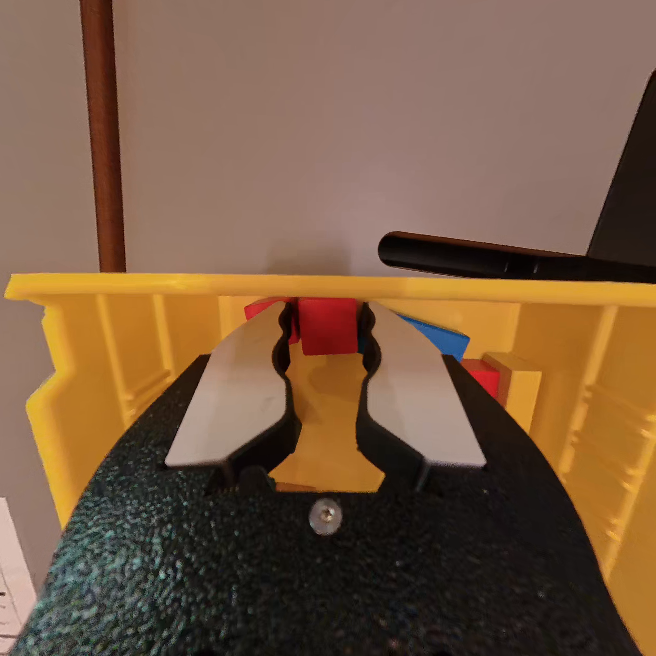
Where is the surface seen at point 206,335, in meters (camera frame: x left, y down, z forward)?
(0.070, 0.004, 0.158)

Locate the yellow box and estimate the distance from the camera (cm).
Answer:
[319,285], 6.8 cm

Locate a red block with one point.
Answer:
(484, 381)

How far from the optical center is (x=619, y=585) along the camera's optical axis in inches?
4.33

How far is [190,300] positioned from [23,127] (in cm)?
13.3

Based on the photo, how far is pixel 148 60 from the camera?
143mm

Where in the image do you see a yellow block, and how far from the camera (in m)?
(518, 376), 0.144 m

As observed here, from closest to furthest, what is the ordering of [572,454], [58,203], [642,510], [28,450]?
[642,510], [572,454], [58,203], [28,450]

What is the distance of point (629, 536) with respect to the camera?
0.106m

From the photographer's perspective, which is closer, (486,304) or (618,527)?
(618,527)

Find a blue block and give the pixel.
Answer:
[440, 339]

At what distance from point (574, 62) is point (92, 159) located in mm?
256

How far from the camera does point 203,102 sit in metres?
0.147

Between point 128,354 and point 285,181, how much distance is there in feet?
0.384

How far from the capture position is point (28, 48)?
13.9 centimetres

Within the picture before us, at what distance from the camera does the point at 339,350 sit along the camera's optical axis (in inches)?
5.51

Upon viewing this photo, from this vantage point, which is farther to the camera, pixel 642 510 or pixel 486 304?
pixel 486 304

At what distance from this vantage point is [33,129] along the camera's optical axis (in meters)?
0.149

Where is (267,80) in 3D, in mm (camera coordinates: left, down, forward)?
(32, -129, 143)

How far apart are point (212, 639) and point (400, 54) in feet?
0.697

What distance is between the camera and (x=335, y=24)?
0.136 meters
